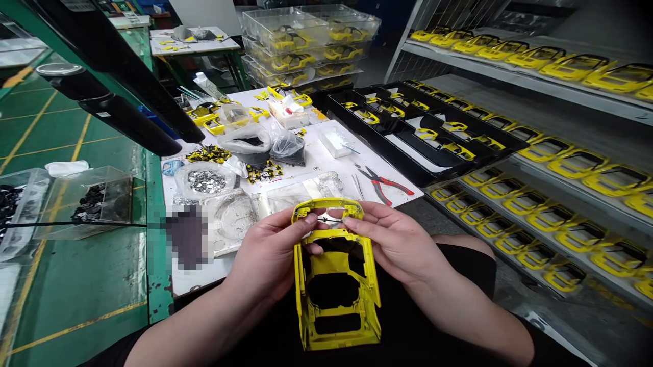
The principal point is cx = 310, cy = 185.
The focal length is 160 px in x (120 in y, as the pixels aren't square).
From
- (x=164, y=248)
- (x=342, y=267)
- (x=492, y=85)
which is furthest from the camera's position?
(x=492, y=85)

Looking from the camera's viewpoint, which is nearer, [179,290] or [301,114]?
[179,290]

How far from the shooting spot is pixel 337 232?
0.219m

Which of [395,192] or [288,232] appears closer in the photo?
[288,232]

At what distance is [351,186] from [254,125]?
34.1 cm

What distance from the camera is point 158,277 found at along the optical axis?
0.320 metres

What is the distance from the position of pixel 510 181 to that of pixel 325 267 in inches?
48.90

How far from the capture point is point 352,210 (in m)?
0.213

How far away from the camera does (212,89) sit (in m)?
0.627

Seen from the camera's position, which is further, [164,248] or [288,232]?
[164,248]

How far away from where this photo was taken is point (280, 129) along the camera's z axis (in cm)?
41.3

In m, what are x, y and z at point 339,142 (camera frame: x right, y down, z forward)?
(0.090, -0.177, 0.502)

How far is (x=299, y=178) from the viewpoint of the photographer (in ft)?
1.433

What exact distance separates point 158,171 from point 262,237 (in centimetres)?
50.9

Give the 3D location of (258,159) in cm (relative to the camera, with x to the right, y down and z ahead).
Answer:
(-14.3, -9.5, 44.0)

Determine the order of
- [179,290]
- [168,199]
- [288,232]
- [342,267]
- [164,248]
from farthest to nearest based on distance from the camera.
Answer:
[168,199] → [164,248] → [179,290] → [342,267] → [288,232]

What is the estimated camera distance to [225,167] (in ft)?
1.361

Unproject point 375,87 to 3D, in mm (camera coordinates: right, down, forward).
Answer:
(294, -591, 730)

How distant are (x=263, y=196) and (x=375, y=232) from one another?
28.6cm

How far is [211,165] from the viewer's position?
41.4 cm

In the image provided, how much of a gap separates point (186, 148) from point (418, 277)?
0.715 meters

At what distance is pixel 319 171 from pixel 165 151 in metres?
0.497

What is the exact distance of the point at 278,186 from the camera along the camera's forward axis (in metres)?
0.419
